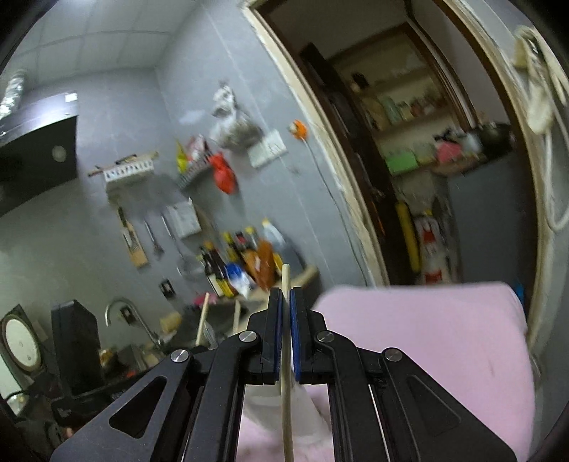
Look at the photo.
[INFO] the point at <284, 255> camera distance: 2.7 ft.
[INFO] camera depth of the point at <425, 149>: 4.7 ft.
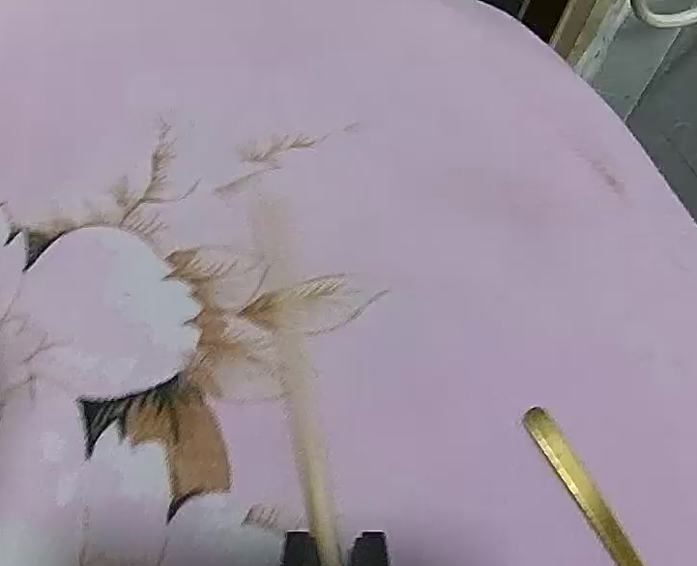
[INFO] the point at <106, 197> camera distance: 0.5 ft.
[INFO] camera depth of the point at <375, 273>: 0.5 ft.
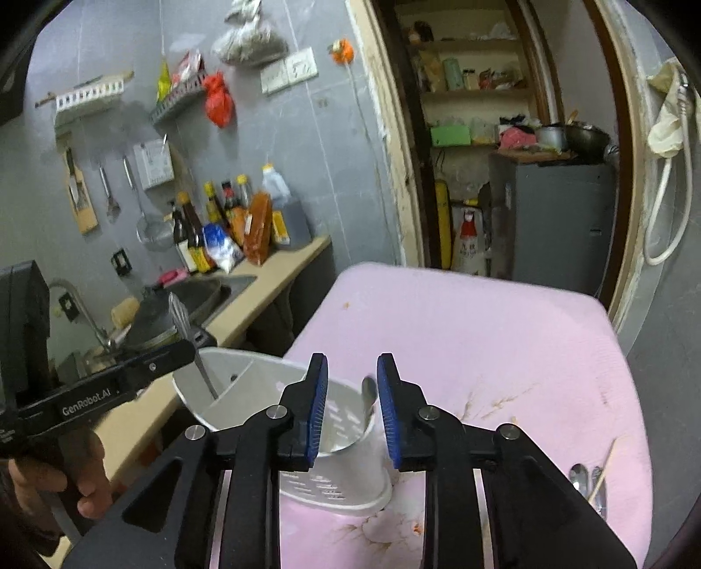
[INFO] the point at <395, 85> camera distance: 1.7 ft.
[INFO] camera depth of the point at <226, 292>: 2.0 ft.
